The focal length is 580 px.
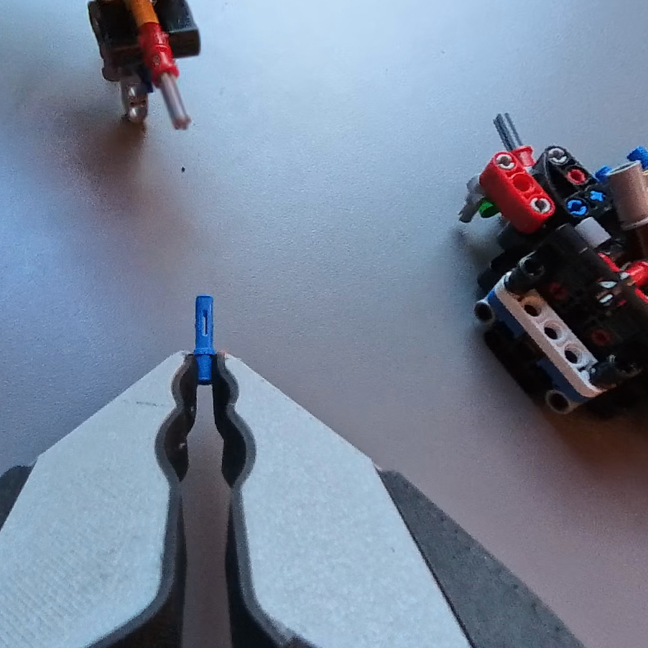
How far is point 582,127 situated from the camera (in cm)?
23.6

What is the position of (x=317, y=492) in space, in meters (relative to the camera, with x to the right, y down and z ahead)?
(-0.002, 0.027, 0.090)

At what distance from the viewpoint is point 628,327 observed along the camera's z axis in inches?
6.41

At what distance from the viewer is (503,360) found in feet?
0.605

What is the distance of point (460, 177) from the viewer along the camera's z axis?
21.7 centimetres

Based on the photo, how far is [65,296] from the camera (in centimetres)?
16.9

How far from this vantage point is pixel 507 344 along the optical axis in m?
0.181

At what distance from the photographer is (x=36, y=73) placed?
207mm

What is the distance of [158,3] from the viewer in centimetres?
16.5

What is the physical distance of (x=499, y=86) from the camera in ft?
0.784
